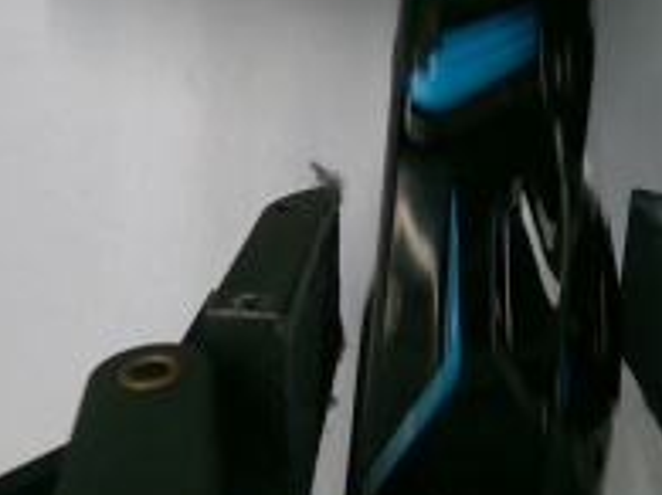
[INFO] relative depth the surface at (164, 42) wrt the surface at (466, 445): 70 mm.
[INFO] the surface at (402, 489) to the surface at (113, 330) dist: 77 mm.
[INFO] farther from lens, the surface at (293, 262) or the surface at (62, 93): The surface at (62, 93).
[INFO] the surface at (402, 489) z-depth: 90 mm.
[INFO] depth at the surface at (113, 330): 148 mm.
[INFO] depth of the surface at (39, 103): 158 mm.
